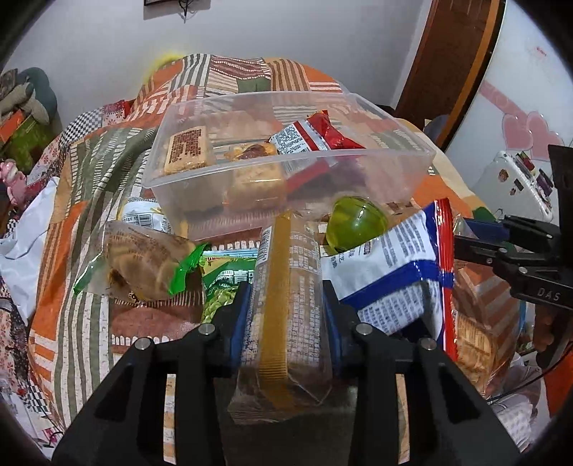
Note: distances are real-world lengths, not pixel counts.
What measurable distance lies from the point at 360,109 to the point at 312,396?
0.317m

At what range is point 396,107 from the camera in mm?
1869

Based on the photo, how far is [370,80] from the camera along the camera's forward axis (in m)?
1.636

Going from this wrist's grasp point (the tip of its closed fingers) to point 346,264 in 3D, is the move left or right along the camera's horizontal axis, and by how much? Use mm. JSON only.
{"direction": "right", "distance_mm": 33}

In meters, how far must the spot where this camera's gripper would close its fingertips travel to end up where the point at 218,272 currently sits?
0.053

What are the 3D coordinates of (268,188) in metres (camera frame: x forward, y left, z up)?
(0.159, 0.014, 0.032)

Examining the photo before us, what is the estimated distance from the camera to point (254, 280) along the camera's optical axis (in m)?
0.108

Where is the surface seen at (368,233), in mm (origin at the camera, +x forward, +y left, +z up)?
(161, -62, -2)

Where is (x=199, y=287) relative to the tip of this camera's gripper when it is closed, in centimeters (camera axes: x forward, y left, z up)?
(2.0, 6.5, -0.7)

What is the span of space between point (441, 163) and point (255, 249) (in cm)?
36.6

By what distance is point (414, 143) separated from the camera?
195 mm

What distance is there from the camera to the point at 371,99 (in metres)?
1.850

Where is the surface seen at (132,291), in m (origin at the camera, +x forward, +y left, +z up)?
(0.123, 0.109, -0.042)

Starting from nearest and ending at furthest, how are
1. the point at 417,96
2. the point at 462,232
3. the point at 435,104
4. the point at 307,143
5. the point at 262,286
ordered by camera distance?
the point at 262,286, the point at 462,232, the point at 307,143, the point at 435,104, the point at 417,96

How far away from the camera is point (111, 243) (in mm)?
109

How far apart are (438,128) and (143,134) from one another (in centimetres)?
184.4

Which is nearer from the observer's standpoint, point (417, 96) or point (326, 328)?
point (326, 328)

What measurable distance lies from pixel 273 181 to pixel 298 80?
0.607 m

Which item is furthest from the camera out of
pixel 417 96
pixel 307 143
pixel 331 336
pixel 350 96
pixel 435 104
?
pixel 417 96

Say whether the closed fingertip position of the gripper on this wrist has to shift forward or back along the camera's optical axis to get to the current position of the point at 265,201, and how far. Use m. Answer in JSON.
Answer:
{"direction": "forward", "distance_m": 0.040}

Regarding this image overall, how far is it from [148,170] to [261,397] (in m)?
0.146

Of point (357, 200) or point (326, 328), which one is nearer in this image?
point (326, 328)

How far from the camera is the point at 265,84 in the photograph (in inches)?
20.98

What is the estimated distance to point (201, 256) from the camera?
157 millimetres

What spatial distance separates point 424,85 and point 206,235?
7.633ft

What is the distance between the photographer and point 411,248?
0.326 ft

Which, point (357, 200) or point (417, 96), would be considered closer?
point (357, 200)
